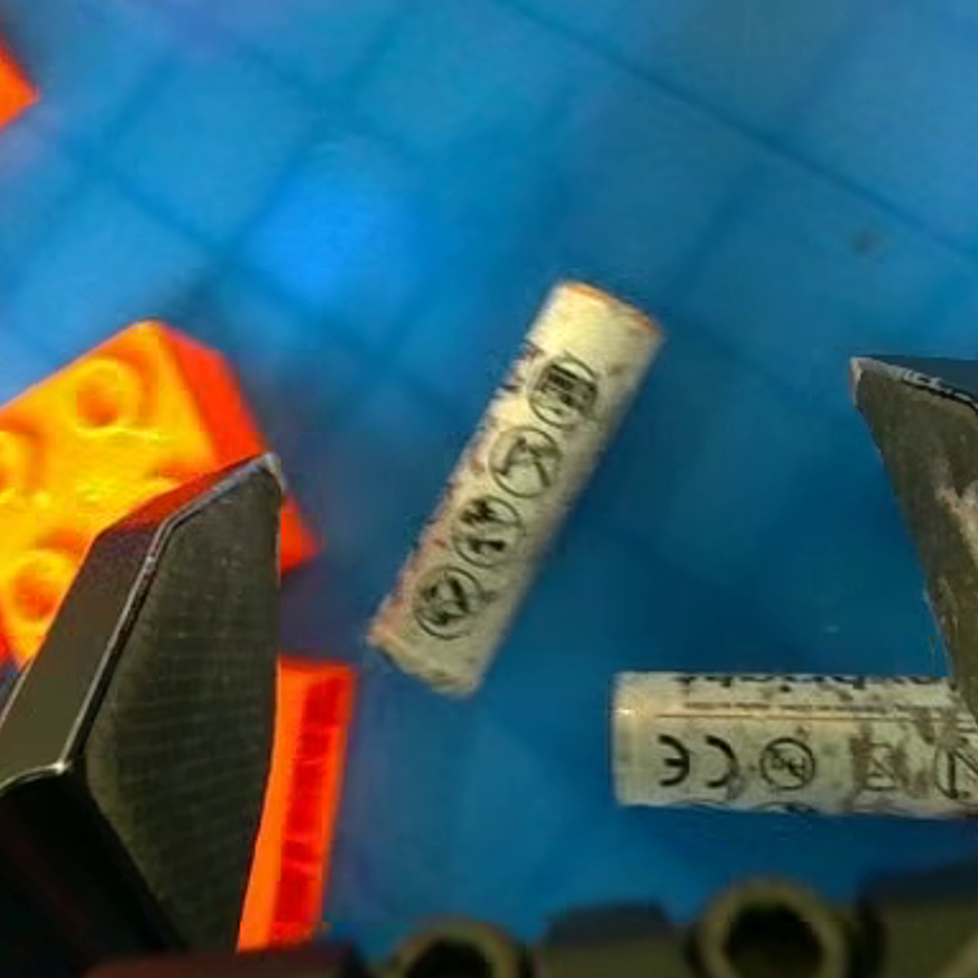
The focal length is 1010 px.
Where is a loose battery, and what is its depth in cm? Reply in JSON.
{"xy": [517, 483], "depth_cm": 11.7}
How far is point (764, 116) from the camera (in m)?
0.126
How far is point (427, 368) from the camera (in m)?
0.127
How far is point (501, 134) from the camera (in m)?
0.131
